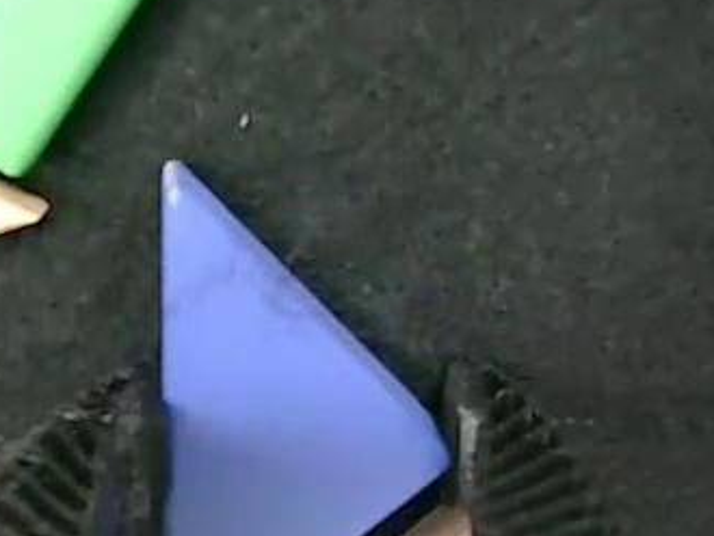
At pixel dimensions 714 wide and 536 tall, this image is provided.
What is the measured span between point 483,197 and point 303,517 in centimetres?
4.3

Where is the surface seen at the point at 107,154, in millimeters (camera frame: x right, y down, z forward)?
(-27, -13, 106)

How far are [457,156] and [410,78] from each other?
10mm

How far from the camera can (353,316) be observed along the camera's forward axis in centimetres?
11.6

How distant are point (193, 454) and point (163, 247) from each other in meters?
0.03

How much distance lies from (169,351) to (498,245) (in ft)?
0.13

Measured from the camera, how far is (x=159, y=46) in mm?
103

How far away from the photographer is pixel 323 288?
0.12 m

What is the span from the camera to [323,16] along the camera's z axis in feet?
0.34

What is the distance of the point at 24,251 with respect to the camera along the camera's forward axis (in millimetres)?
109

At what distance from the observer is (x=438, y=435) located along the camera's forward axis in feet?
0.38

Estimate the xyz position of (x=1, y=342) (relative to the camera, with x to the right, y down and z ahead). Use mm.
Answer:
(-42, 9, 112)

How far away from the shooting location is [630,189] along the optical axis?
114mm

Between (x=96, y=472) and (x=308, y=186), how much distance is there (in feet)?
0.13

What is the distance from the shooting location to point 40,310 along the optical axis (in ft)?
0.36

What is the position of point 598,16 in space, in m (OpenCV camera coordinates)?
(0.025, -0.027, 0.106)

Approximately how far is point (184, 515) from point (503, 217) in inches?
2.02

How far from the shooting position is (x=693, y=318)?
0.395 ft
